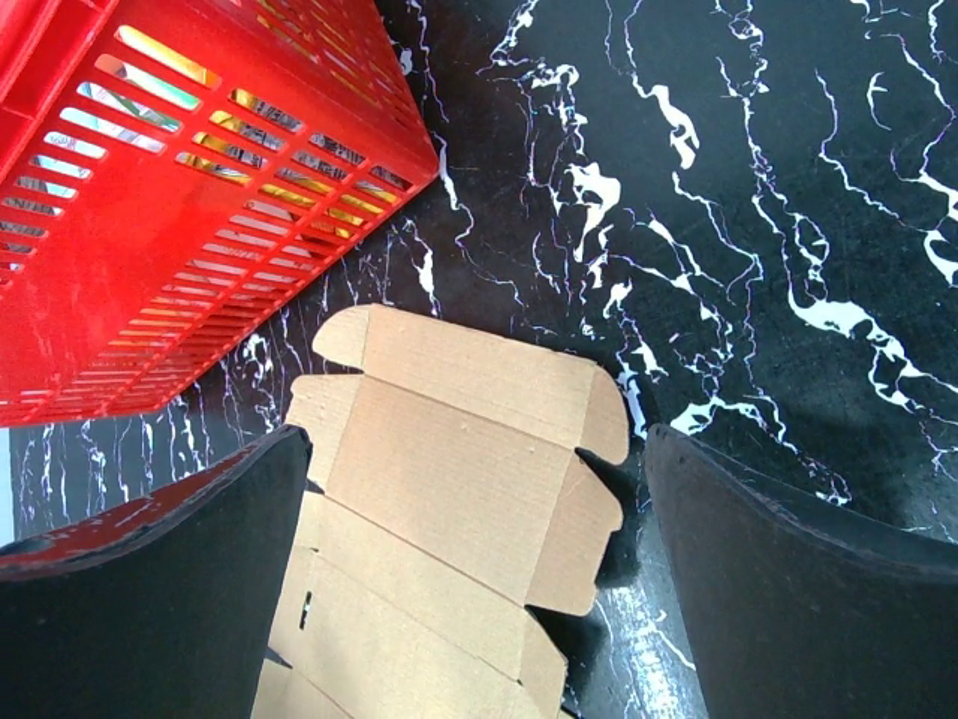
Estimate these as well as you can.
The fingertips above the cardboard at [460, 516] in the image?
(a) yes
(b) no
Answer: (a)
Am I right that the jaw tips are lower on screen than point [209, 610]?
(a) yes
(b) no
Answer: (b)
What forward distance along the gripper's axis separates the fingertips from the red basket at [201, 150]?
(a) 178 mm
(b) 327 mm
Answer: (a)
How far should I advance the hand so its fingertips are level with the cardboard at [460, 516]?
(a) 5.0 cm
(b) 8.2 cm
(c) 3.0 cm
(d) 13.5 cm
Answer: (b)
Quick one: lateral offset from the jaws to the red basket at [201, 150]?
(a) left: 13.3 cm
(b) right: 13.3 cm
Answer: (a)
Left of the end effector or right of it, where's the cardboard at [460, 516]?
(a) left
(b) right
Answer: (a)
